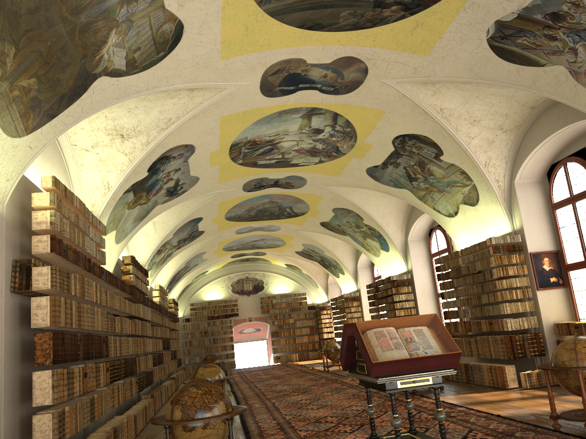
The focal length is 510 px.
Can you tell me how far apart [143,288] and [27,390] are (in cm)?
985

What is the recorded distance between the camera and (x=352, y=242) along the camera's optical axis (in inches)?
978

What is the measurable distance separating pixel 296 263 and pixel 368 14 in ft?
88.5

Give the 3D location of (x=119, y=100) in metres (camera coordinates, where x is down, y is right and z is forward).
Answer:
(-2.29, -3.08, 9.02)

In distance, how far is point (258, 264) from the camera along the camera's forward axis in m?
38.1

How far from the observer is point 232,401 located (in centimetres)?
1631

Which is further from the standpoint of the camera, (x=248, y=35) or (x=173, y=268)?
(x=173, y=268)

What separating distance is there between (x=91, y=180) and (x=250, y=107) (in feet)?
13.5

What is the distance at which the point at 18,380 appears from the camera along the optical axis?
7726 mm

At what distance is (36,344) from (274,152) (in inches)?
386

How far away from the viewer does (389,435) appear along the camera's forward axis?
25.9 ft

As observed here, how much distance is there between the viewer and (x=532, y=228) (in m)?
13.5

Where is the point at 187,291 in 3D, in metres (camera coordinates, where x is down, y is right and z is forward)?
(4.49, -7.69, 36.94)

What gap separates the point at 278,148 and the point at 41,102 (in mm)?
8905

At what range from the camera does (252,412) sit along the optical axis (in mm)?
13235

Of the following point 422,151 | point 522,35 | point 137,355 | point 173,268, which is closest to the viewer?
point 522,35

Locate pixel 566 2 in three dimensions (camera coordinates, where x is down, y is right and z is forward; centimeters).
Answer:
(-369, 443, 821)

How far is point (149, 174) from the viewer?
1304cm

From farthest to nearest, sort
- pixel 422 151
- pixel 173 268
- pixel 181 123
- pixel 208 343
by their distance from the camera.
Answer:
pixel 208 343, pixel 173 268, pixel 422 151, pixel 181 123

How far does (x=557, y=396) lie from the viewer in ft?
35.6

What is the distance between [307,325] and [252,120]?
84.5 feet

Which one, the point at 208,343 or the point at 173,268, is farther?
the point at 208,343

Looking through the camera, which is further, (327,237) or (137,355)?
(327,237)
